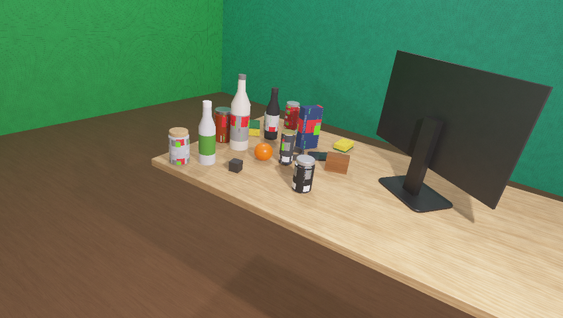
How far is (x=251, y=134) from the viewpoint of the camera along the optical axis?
1456mm

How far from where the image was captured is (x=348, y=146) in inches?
55.19

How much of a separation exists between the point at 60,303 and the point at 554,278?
1.99m

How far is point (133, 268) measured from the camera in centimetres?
181.8

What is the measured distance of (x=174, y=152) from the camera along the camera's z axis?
1.10 m

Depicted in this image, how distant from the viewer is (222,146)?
1.32m

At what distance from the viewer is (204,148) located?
112.8cm

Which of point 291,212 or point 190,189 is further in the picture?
point 190,189

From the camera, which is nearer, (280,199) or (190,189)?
(280,199)

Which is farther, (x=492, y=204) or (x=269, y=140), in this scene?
(x=269, y=140)

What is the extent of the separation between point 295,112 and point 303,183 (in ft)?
1.97

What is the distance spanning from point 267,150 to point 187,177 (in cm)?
30.8

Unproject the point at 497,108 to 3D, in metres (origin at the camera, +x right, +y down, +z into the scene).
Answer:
(0.562, -0.132, 0.824)

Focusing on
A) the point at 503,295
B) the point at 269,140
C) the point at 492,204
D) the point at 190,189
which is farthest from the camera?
the point at 190,189

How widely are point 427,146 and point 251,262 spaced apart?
1330mm

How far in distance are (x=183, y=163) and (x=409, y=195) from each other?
799mm

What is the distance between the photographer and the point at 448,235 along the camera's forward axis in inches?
36.40

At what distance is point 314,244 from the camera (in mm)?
2162

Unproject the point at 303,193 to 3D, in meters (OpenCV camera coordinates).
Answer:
(0.071, 0.112, 1.041)

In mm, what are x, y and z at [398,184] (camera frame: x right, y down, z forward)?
(425, 93, 1156)

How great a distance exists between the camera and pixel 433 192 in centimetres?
112.9

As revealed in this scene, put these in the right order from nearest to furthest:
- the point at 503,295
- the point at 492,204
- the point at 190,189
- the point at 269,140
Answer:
1. the point at 503,295
2. the point at 492,204
3. the point at 269,140
4. the point at 190,189

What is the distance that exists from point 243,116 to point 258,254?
110.4cm
